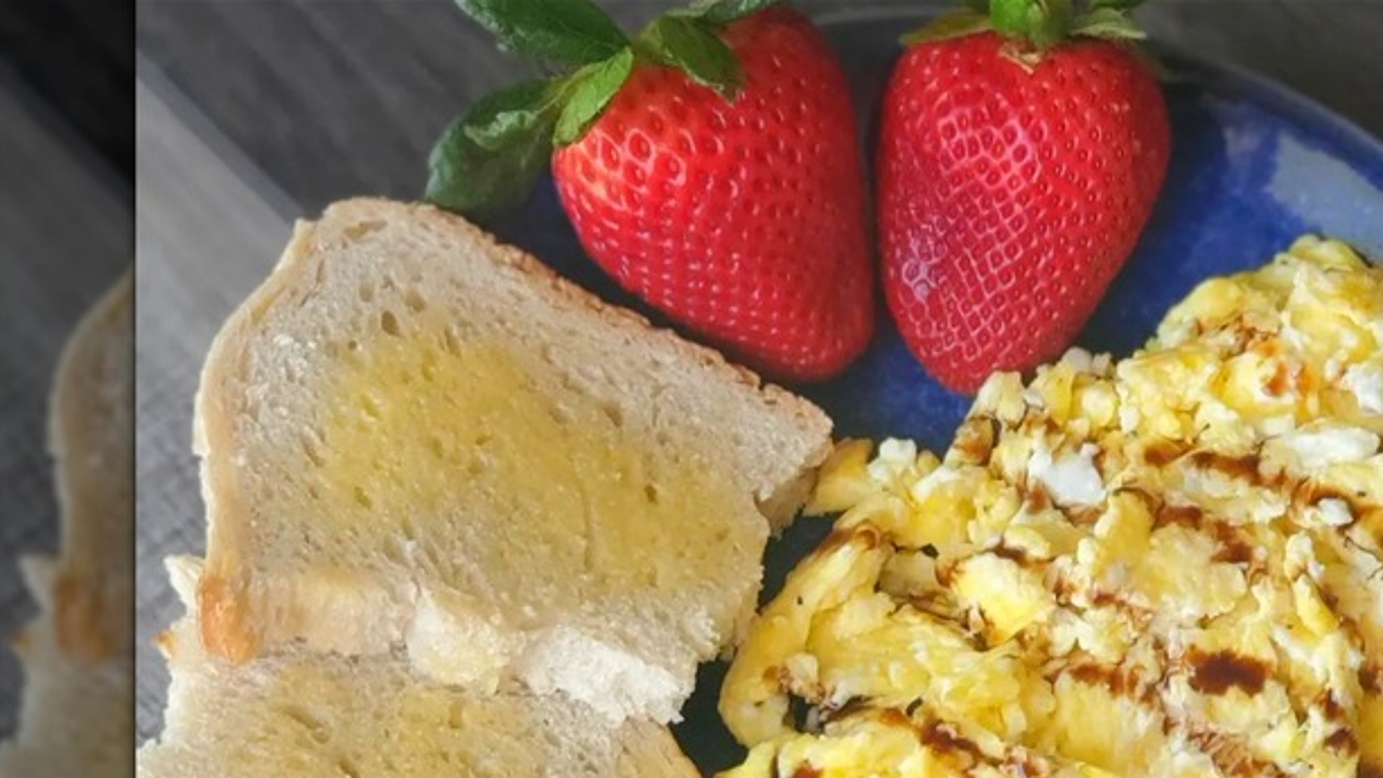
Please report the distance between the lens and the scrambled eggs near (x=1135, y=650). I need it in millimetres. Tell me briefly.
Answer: The estimated depth of the scrambled eggs near (x=1135, y=650) from the camera is 399 millimetres.
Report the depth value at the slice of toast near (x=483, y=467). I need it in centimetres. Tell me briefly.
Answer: From the lens, the slice of toast near (x=483, y=467) is about 42.6 centimetres away.
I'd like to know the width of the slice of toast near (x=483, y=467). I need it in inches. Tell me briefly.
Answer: Edge to edge, the slice of toast near (x=483, y=467) spans 3.8 inches.
